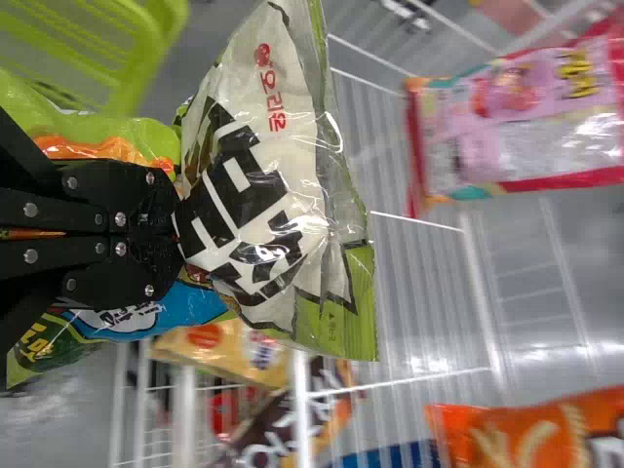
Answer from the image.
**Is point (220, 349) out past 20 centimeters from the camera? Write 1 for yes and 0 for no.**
1

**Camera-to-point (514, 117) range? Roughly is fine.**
Looks like 37 centimeters.

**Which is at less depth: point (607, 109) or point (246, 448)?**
Looks like point (607, 109).

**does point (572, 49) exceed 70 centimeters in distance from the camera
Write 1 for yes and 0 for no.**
0

